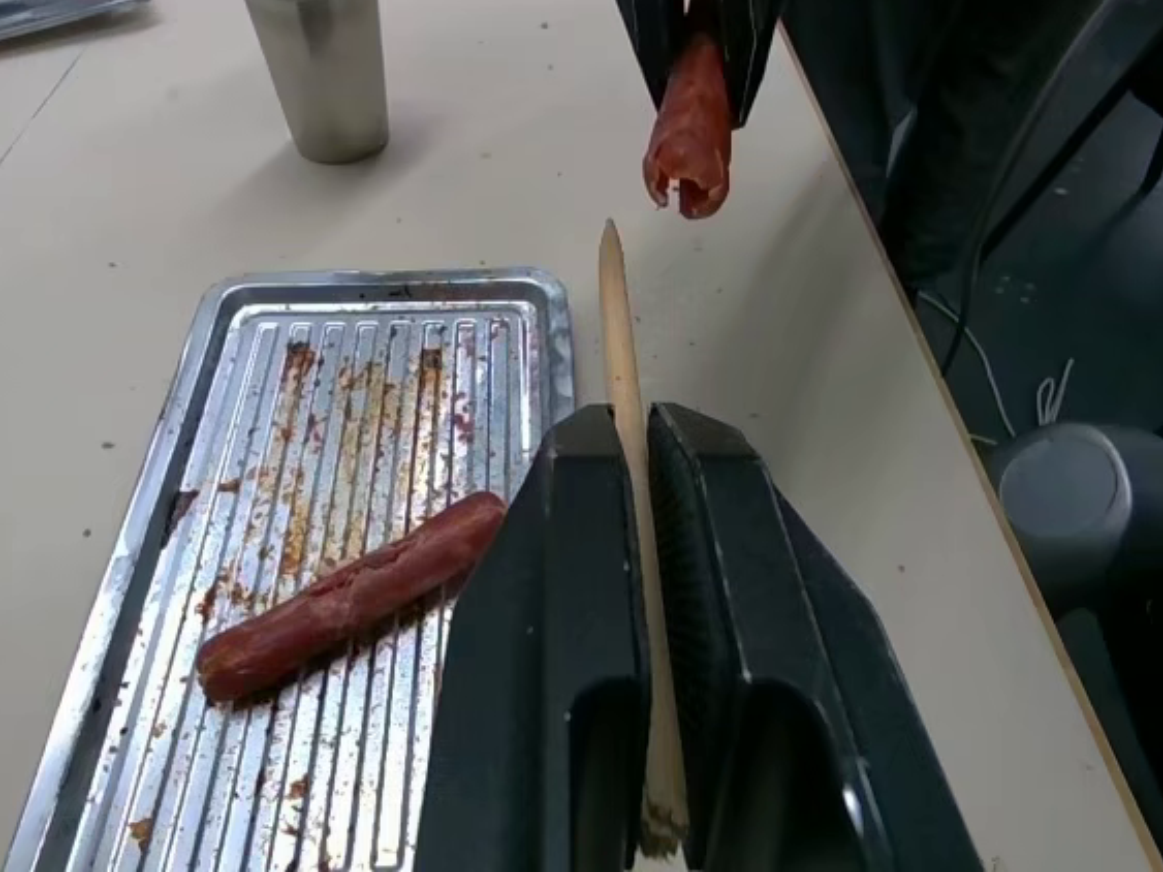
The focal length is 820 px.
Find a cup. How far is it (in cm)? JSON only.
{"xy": [321, 46], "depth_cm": 35.3}
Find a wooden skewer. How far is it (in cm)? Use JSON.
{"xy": [622, 377], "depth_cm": 11.1}
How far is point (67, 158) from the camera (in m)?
0.403
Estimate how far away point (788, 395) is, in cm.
29.6
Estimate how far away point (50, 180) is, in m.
0.391
